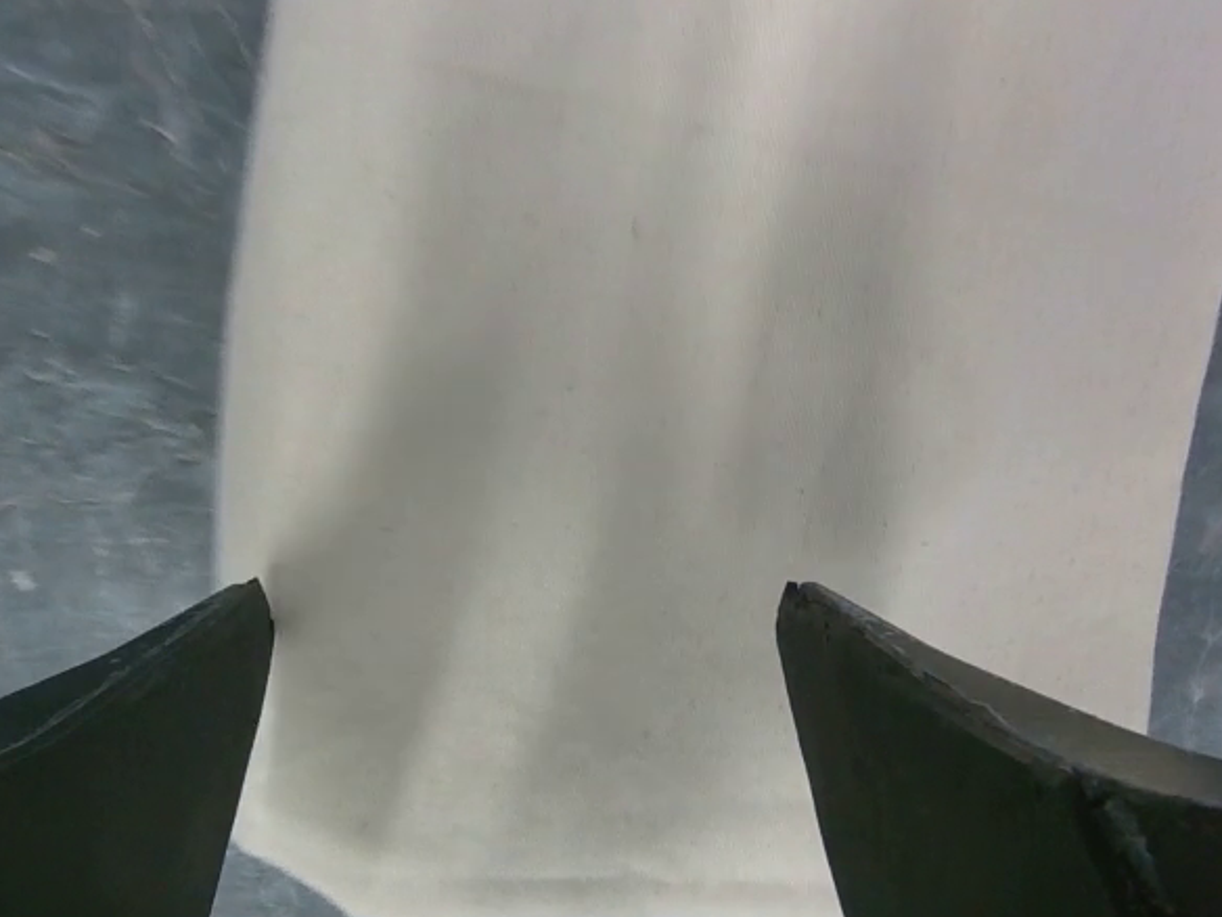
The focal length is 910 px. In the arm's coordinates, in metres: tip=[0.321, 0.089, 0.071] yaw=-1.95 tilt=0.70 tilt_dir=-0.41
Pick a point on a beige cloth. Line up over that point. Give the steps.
Beige cloth: pixel (729, 275)
Where the gripper would land: (518, 530)
Gap right in the picture ≈ 0.045 m
Gap up in the picture ≈ 0.055 m
Picture right, in the arm's axes = (cos(yaw), sin(yaw)) = (cos(-1.95), sin(-1.95)) = (-0.370, -0.929)
Picture up, in the arm's axes = (-sin(yaw), cos(yaw)) = (0.929, -0.370)
Move = gap right * picture right + gap up * picture up = 0.045 * (-0.370, -0.929) + 0.055 * (0.929, -0.370) = (0.034, -0.062) m
Goal = tip + move = (0.321, 0.089) + (0.034, -0.062) = (0.355, 0.027) m
Length of the move = sqrt(0.034^2 + (-0.062)^2) = 0.071 m
Lined up before moving (within 0.02 m)? 0.071 >= 0.02, so no
